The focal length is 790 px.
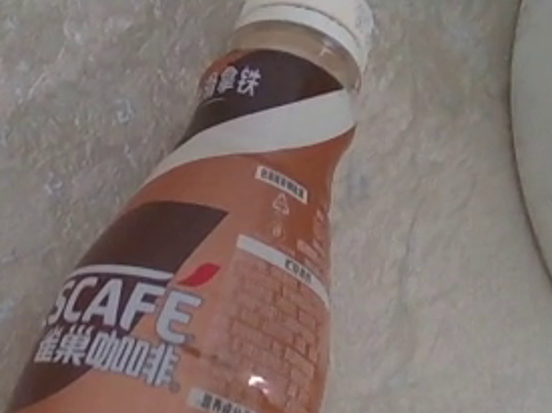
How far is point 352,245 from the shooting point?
210mm

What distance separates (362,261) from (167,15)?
82 mm

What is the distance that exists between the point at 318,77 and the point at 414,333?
7.6cm

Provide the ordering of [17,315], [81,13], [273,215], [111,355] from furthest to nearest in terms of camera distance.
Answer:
[81,13] > [17,315] > [273,215] > [111,355]

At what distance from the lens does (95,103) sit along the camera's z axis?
194mm

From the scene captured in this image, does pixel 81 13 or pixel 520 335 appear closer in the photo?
pixel 81 13

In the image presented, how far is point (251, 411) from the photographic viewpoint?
13.2cm

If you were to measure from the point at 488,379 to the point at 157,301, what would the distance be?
0.375 feet

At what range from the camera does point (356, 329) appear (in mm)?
205

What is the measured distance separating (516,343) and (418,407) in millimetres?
34

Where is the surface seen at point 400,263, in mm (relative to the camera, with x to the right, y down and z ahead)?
(32, 15, 214)

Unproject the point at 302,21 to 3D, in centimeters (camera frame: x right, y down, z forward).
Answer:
(0.5, -4.1, 18.0)

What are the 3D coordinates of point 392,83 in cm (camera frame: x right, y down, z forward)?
(3.1, -3.3, 22.5)

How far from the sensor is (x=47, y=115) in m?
0.189

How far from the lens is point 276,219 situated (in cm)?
15.2

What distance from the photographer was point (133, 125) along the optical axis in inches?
7.72

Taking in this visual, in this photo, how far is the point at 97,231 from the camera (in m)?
0.187

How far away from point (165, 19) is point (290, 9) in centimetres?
3.9

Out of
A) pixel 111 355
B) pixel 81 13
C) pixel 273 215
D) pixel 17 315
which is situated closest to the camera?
pixel 111 355

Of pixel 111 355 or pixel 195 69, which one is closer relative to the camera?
pixel 111 355

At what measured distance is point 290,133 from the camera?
0.543 ft

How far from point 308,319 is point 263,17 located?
0.074m

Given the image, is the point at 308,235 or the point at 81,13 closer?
the point at 308,235
